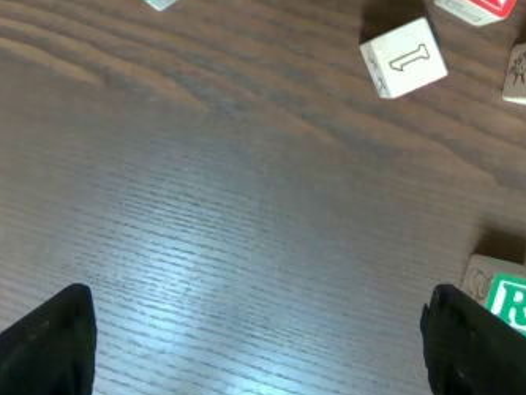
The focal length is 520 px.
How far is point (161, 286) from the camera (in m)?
0.29
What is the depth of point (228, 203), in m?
0.28
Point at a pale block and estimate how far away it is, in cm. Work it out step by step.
Position in the image: (403, 59)
Endpoints: (392, 30), (416, 89)
Span in the image = √((416 − 392)² + (89 − 30)²) = 64 px
Physical span ≈ 3.0 cm
Depth = focal length × physical span / span in the image = 520 × 3.0 / 64 = 24.4 cm
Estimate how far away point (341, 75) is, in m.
0.28
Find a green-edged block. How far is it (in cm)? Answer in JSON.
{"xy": [520, 296], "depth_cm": 25.4}
